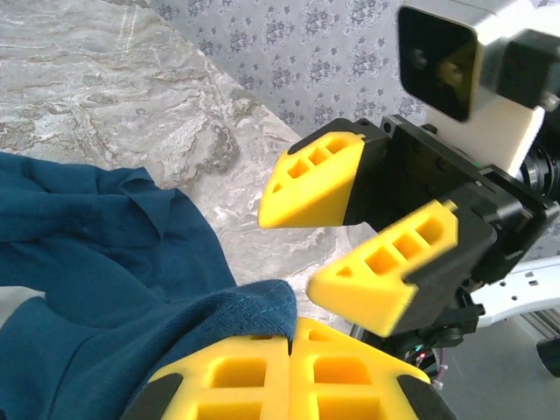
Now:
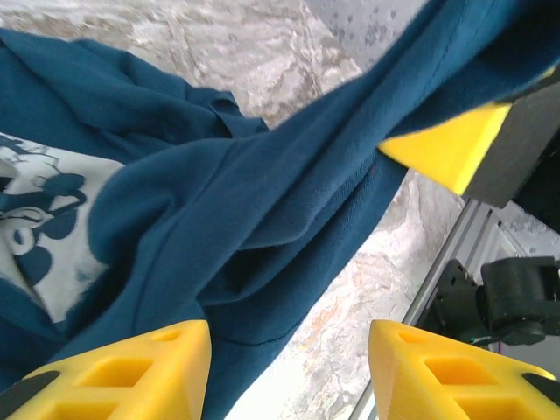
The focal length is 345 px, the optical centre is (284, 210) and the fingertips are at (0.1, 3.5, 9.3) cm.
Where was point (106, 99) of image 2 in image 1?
[9, 214]
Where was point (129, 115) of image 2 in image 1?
[37, 223]
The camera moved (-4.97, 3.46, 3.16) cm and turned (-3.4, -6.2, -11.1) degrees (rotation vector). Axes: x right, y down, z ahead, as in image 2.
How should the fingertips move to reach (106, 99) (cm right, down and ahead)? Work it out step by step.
In image 1: (9, 214)
Lens distortion: small
With the camera's turn undone = (9, 214) rotated by (3.4, 6.2, 11.1) degrees = (70, 148)
Disparity in y = 148 - 99 = 49 px
Pixels from centre = 148 - 210 = -62 px
Depth = (focal length * move down - pixels from centre * move ahead) / disparity = (345 * 3.46 - (-62) * 3.16) / 49 = (1193.7 - (-195.92)) / 49 = 1389.62 / 49 = 28.4 cm
Right of the camera ≈ -14.8 cm
Down from the camera ≈ -9.3 cm
Offset = (right, down, depth) - fingertips = (-14.8, -9.3, 28.4) - (0.1, 3.5, 9.3) = (-14.9, -12.8, 19.1) cm
Between the fingers? no
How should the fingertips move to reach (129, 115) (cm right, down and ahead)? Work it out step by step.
In image 1: (37, 223)
Lens distortion: small
With the camera's turn undone = (37, 223) rotated by (3.4, 6.2, 11.1) degrees = (93, 161)
Disparity in y = 161 - 115 = 46 px
Pixels from centre = 161 - 210 = -49 px
Depth = (focal length * move down - pixels from centre * move ahead) / disparity = (345 * 3.46 - (-49) * 3.16) / 46 = (1193.7 - (-154.84)) / 46 = 1348.54 / 46 = 29.3 cm
Right of the camera ≈ -13.3 cm
Down from the camera ≈ -8.2 cm
Offset = (right, down, depth) - fingertips = (-13.3, -8.2, 29.3) - (0.1, 3.5, 9.3) = (-13.4, -11.7, 20.0) cm
Between the fingers? no
